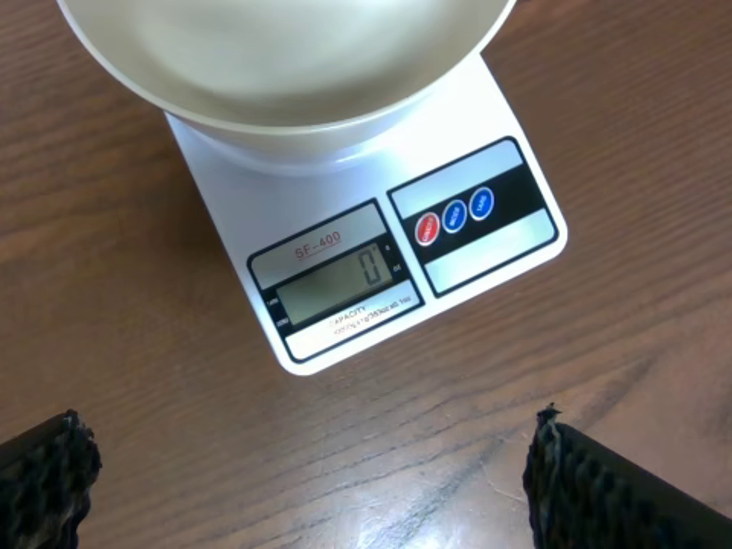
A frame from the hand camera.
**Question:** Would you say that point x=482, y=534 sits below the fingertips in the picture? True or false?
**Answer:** true

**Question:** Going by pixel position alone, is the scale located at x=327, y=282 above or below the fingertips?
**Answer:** above

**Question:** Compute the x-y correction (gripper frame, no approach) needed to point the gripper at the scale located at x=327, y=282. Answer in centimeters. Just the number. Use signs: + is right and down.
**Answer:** 0.6, 3.3

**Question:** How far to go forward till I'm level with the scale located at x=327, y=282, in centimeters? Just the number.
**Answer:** 13.5

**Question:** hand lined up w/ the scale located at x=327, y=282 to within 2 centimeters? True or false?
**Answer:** false

